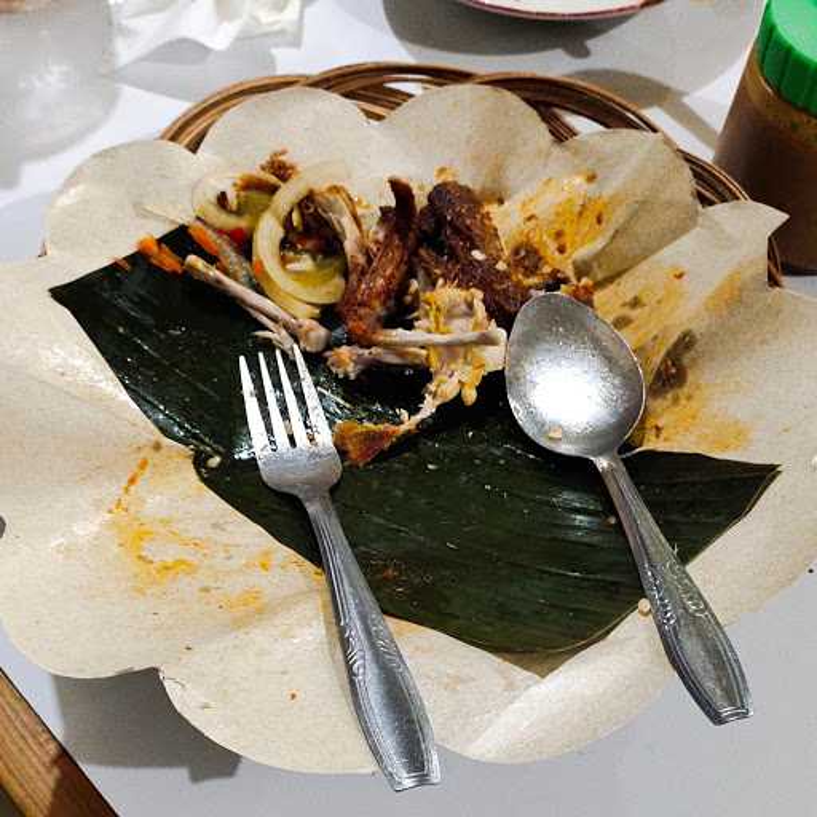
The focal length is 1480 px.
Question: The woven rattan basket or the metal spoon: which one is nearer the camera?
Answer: metal spoon

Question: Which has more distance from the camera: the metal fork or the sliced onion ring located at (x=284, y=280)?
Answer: sliced onion ring

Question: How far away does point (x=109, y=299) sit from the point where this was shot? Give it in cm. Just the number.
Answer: 55.3

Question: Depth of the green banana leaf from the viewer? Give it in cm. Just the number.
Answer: 52.7

